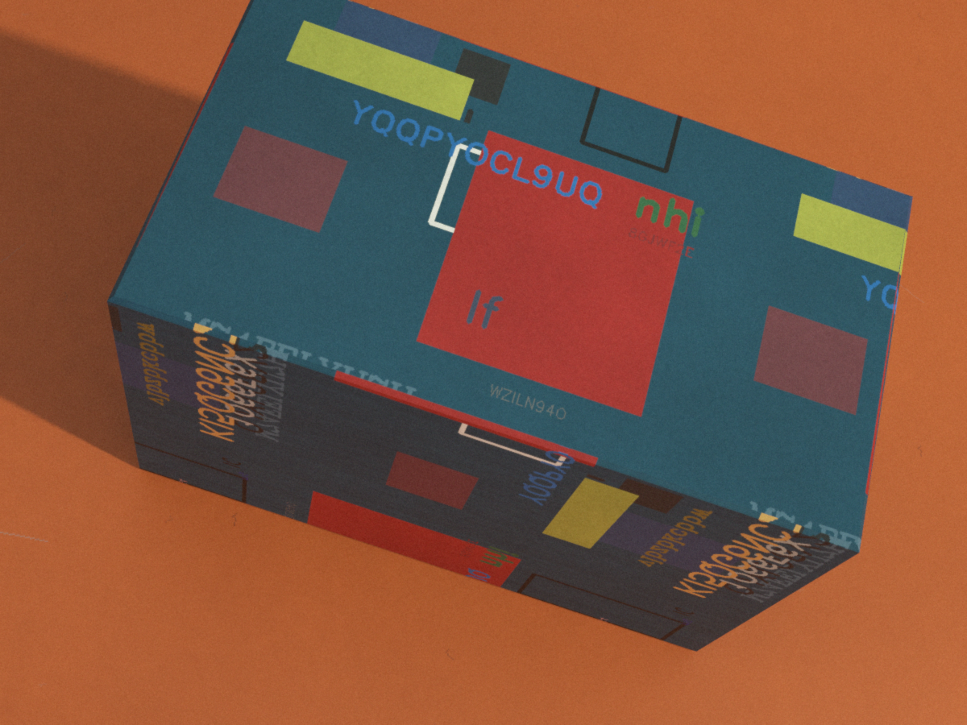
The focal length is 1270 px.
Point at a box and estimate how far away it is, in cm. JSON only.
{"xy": [511, 324], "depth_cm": 19.6}
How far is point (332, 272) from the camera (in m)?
0.194
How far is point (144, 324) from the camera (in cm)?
19.0
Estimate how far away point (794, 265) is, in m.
0.210
